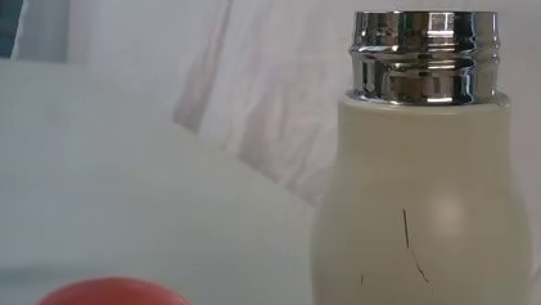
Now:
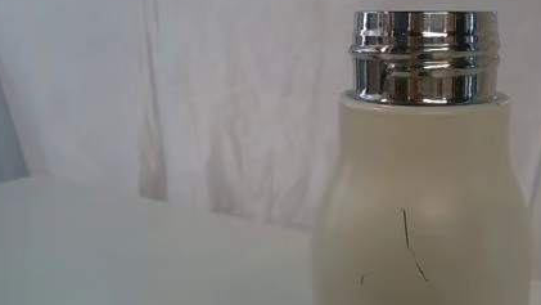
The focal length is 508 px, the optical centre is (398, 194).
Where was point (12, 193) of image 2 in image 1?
[54, 75]
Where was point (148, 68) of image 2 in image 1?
[226, 5]
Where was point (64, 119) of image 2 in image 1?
[123, 19]
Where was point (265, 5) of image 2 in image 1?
out of view
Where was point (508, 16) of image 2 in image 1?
out of view
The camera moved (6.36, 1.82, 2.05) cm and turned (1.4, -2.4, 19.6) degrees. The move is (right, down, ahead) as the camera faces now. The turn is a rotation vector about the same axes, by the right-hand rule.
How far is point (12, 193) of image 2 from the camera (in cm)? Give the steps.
Same point in image 1: (54, 75)
Lens distortion: too large to triangulate
Depth ≈ 69.4 cm
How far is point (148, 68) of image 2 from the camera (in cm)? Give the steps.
Same point in image 1: (226, 5)
Lens distortion: small
Corrected for the turn = (226, 5) rotated by (-1.4, 2.4, -19.6) degrees = (200, 85)
Parallax in x = 200 - 148 = 52 px
Pixels from centre = 200 - 398 = -198 px
Depth = (focal length · move right - pixels from centre · move ahead) / parallax = (508 · 6.36 - (-198) · 2.05) / 52 = (3230.88 - (-405.9)) / 52 = 3636.78 / 52 = 69.9 cm
